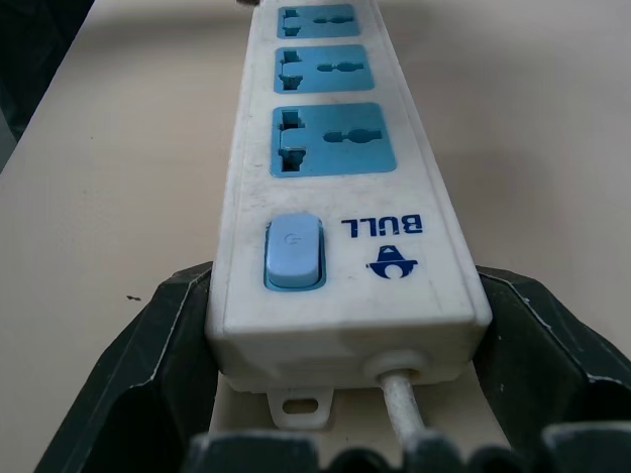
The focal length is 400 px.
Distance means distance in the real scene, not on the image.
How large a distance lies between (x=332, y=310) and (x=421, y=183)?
3.9 cm

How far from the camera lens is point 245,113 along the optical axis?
0.114 m

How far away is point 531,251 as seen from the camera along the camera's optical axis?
0.123m

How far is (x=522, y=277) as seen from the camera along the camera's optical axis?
7.6 cm

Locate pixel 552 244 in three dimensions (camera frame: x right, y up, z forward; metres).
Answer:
(0.074, -0.003, 0.125)

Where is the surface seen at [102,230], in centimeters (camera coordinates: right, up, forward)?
(-7.1, 0.2, 13.1)

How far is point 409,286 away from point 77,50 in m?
0.235

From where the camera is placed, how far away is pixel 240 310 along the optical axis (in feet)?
0.239

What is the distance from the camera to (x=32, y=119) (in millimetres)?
177

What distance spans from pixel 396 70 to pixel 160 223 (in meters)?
0.092

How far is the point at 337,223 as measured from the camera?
8.6cm

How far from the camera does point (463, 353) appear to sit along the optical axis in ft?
0.258

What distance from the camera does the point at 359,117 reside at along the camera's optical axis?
11.0cm

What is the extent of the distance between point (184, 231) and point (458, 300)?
9.2 cm

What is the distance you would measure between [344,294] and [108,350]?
0.134 ft

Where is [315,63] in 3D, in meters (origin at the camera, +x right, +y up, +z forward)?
(0.000, 0.057, 0.130)

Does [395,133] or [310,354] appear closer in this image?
[310,354]

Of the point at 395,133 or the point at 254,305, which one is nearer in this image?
the point at 254,305

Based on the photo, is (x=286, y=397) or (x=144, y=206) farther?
(x=144, y=206)

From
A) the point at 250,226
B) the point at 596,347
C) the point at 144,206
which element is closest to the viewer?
the point at 596,347

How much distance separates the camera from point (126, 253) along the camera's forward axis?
125mm

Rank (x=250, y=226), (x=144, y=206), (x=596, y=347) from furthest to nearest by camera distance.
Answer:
(x=144, y=206) → (x=250, y=226) → (x=596, y=347)
